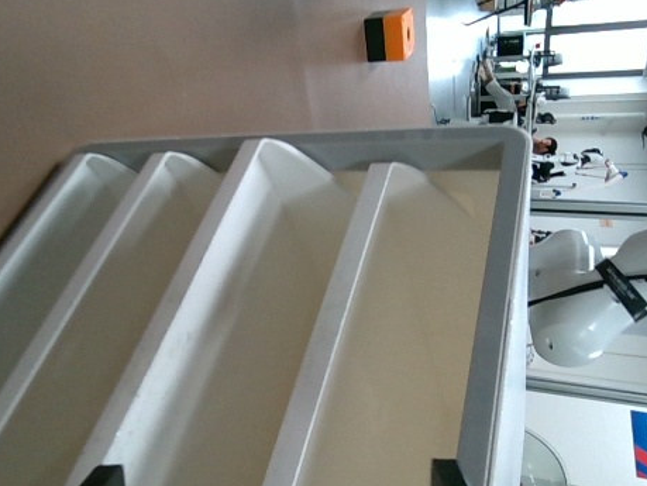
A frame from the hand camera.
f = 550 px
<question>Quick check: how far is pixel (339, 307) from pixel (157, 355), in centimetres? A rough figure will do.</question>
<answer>8 centimetres.</answer>
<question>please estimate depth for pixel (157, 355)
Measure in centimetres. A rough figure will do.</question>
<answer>24 centimetres.</answer>
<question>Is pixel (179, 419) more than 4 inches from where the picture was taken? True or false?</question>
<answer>True.</answer>
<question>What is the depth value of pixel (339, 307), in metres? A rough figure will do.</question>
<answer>0.23 metres.</answer>
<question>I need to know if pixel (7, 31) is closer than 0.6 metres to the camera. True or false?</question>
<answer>True.</answer>
